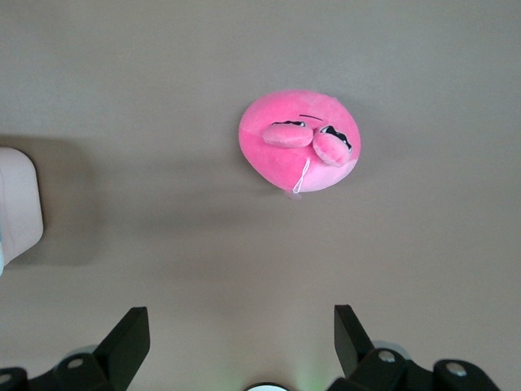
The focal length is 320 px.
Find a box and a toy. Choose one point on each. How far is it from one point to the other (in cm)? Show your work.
Box: at (19, 204), depth ~ 52.9 cm
Toy: at (296, 141), depth ~ 38.4 cm
Offset in the image plane ~ 46.2 cm
Depth offset = 52.9 - 38.4 = 14.5 cm
Straight-line distance = sqrt(offset in the image plane**2 + depth offset**2) = sqrt(46.2**2 + 14.5**2) = 48.4 cm
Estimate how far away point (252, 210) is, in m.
0.603
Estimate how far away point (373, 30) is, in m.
0.517
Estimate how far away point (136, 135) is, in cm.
57.3
